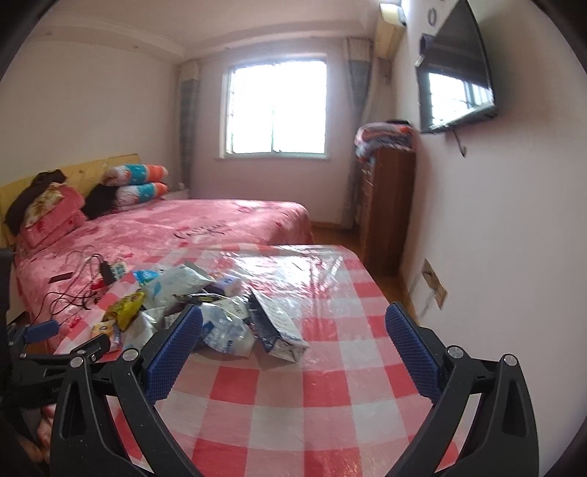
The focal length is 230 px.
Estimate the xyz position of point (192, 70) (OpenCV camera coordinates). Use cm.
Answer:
(-149.0, -249.6, 229.1)

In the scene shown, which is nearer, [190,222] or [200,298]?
[200,298]

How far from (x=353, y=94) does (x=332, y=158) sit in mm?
824

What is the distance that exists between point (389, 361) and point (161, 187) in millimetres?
2525

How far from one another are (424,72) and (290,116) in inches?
78.45

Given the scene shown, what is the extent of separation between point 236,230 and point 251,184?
74.67 inches

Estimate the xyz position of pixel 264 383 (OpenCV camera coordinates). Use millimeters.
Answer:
(-38, 169, 233)

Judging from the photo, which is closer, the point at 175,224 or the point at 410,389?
the point at 410,389

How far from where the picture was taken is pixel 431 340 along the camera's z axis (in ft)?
0.24

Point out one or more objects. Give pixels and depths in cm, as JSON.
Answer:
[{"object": "torn box", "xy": [275, 326], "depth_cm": 26.6}]

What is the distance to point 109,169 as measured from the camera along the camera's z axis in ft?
5.12

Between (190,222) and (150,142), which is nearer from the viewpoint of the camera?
(190,222)

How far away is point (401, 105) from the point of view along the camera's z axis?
5.332 feet

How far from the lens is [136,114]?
195.3 centimetres

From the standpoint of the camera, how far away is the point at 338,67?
6.788ft

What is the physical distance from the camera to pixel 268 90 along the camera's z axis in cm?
243.0

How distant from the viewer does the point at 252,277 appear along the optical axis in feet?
1.59

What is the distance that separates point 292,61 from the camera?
7.216 ft
